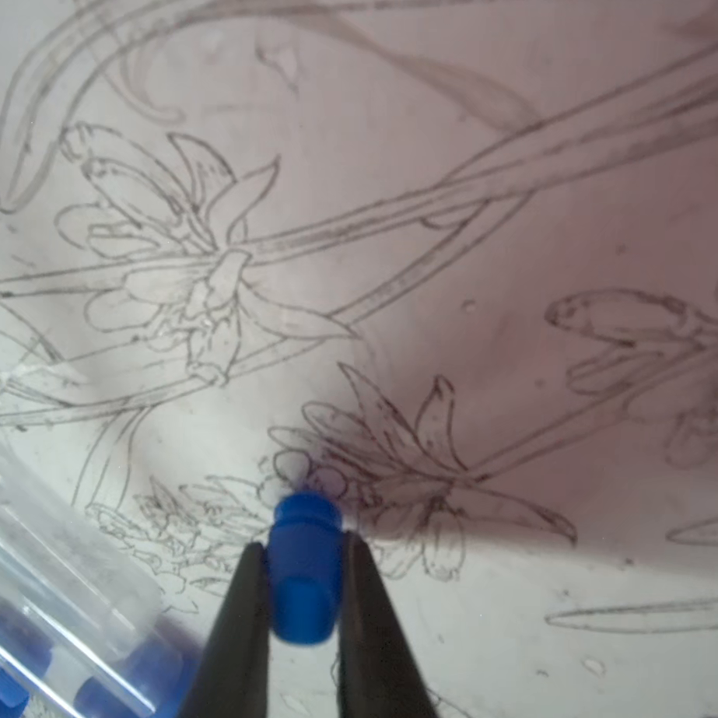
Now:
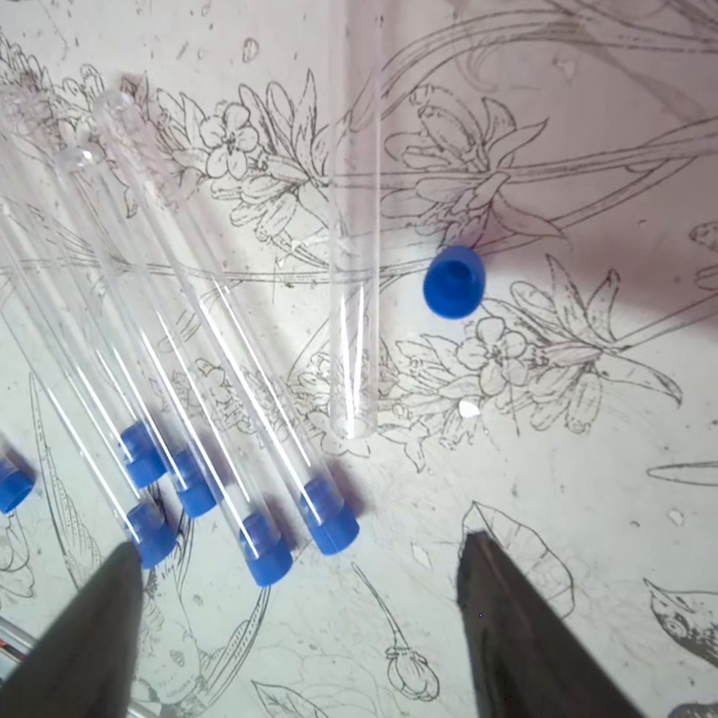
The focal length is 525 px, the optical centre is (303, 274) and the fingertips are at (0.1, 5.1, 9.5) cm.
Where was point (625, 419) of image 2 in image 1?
[503, 562]
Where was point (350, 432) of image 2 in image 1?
[166, 588]
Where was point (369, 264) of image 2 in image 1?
[106, 395]
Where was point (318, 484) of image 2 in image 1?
[150, 644]
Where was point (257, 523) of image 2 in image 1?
[93, 695]
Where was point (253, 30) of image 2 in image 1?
out of view
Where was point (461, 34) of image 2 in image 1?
[96, 27]
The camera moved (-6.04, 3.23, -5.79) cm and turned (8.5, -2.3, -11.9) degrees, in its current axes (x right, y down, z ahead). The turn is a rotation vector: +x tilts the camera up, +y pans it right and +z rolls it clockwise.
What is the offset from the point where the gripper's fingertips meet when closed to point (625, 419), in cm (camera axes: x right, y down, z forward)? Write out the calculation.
Same point in image 1: (503, 562)
Lens distortion: small
With the camera's turn undone = (503, 562) rotated by (-8.5, 2.3, 11.9) degrees = (470, 722)
Shift in y = 722 - 419 = 303 px
Pixels from centre = 722 - 274 = 448 px
Depth = (focal length · move down - pixels from centre · move ahead) / shift = (525 · 3.23 - 448 · (-5.79)) / 303 = (1695.75 - (-2593.92)) / 303 = 4289.67 / 303 = 14.2 cm
Right of the camera ≈ 8.7 cm
Down from the camera ≈ 3.7 cm
Offset = (right, down, depth) - fingertips = (8.7, 3.7, 14.2) - (0.1, 5.1, 9.5) = (8.6, -1.4, 4.7) cm
Between the fingers? no
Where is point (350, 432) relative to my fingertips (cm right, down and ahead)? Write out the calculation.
Same point in image 1: (166, 588)
Lens distortion: small
With the camera's turn undone = (166, 588) rotated by (-8.5, 2.3, 11.9) degrees = (100, 661)
Shift in x = 100 - 350 = -250 px
Pixels from centre = 100 - 303 = -203 px
Depth = (focal length · move right - pixels from centre · move ahead) / shift = (525 · (-6.04) - (-203) · (-5.79)) / (-250) = (-3171 - 1175.37) / (-250) = -4346.37 / (-250) = 17.4 cm
Right of the camera ≈ 1.5 cm
Down from the camera ≈ 4.9 cm
Offset = (right, down, depth) - fingertips = (1.5, 4.9, 17.4) - (0.1, 5.1, 9.5) = (1.4, -0.2, 7.9) cm
Between the fingers? no
